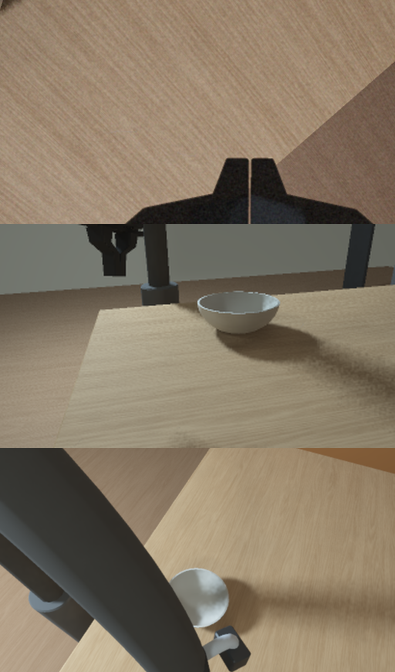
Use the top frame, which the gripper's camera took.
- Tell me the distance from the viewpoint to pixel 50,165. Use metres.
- 0.218m
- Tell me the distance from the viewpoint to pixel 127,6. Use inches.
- 7.9in
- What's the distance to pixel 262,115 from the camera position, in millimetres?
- 217mm
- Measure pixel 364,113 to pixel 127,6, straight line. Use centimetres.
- 111.7cm
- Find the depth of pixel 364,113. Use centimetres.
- 108.4cm
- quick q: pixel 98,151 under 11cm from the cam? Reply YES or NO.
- NO
